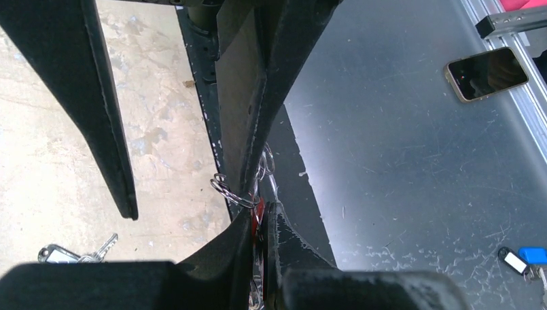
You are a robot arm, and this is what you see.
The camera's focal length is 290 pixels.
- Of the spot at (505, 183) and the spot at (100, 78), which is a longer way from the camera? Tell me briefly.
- The spot at (505, 183), I'd say.
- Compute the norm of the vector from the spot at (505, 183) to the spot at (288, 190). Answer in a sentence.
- I'd say 34.5 cm.
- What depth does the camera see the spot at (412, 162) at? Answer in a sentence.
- It's roughly 42.3 cm from the lens.
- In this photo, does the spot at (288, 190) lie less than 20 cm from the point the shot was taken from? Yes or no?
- no
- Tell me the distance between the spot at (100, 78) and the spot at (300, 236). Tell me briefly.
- roughly 33.2 cm
